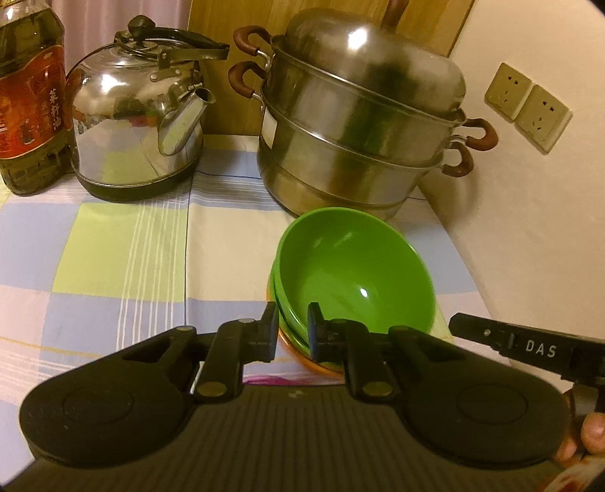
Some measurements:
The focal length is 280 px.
depth from camera for the point at (362, 191)
Answer:
About 34.5 centimetres from the camera.
How far away from the viewer does the point at (241, 139) sit?
Answer:
It's about 52.3 centimetres away.
How far from the camera would you say the point at (70, 346) is?
Answer:
Around 21.7 centimetres.
Is the point at (504, 197) or is the point at (58, 314) the farther one from the camera?
Answer:
The point at (504, 197), I'd say.
Let me know how far beyond the point at (136, 358) the point at (160, 309) sits along the viewing direction.
Answer:
Around 21.3 centimetres deeper.
what is distance between the point at (70, 346) and the point at (504, 197)
Answer:
Straight line: 65.3 centimetres.
